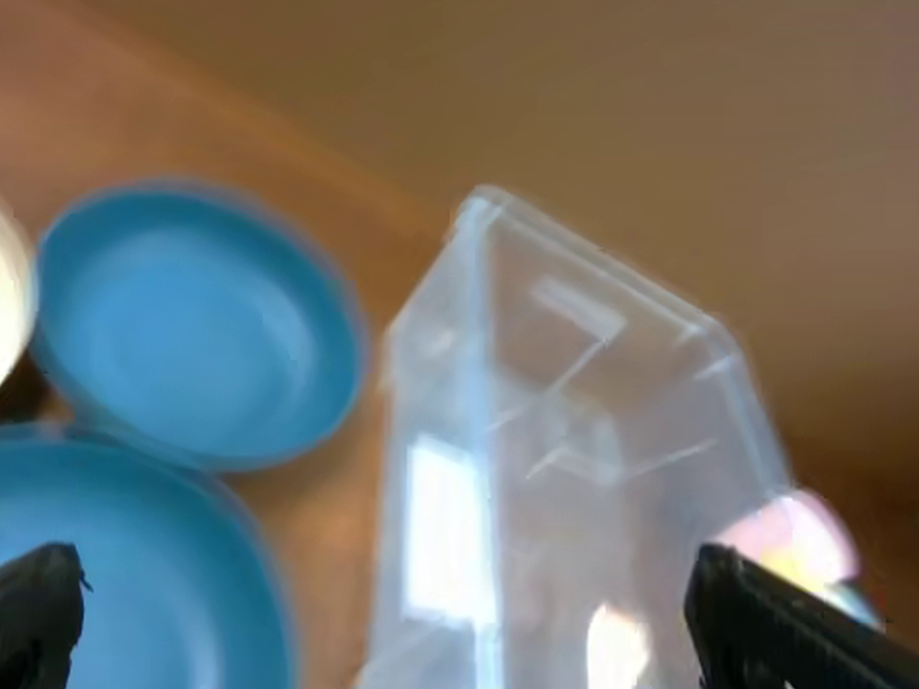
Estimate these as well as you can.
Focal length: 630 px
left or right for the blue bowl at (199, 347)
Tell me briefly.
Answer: Hmm, left.
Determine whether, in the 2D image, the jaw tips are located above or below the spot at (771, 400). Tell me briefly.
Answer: In the 2D image, the jaw tips are below the spot at (771, 400).
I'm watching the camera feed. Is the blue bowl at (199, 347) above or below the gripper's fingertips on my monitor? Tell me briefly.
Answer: The blue bowl at (199, 347) appears above the gripper's fingertips in the picture.
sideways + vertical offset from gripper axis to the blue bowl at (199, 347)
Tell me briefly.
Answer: Shift 12.4cm to the left and 10.5cm down.
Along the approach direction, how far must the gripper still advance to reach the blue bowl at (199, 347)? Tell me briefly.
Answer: 29.8cm in the pointing direction.
